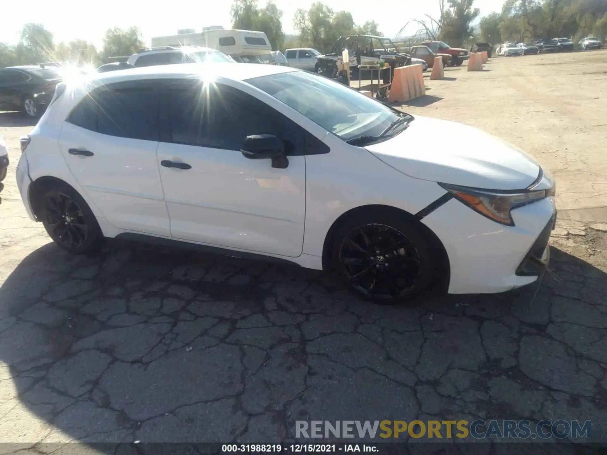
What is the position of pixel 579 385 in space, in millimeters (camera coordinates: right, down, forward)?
(1511, 870, 2373)

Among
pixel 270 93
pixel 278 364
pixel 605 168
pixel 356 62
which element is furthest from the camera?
pixel 356 62

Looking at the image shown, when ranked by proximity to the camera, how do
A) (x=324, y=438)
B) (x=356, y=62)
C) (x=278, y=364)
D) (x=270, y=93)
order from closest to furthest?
(x=324, y=438), (x=278, y=364), (x=270, y=93), (x=356, y=62)

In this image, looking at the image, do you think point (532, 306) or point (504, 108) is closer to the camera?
point (532, 306)

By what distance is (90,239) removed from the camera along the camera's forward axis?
4059 mm

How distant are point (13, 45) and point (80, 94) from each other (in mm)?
58571

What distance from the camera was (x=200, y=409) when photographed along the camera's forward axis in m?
2.40

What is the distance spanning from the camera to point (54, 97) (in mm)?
4035

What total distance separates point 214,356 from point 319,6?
65.5 m

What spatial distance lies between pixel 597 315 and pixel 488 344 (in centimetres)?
83

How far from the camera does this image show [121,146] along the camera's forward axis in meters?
3.58

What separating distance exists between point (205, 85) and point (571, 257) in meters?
3.32

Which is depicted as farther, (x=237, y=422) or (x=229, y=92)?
(x=229, y=92)

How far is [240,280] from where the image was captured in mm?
3693

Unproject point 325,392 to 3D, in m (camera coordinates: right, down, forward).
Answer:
(0.13, 0.94, 2.46)

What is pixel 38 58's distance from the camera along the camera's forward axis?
4966cm

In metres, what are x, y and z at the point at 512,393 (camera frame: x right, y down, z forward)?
(1.15, 0.91, 2.38)

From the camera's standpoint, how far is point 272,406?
2.39 meters

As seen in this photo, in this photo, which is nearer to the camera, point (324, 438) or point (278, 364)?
point (324, 438)

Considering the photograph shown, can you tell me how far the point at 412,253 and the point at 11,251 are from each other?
4.11 meters

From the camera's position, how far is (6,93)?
43.8ft

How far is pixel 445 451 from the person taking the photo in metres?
2.08

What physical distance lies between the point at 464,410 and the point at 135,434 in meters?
1.74
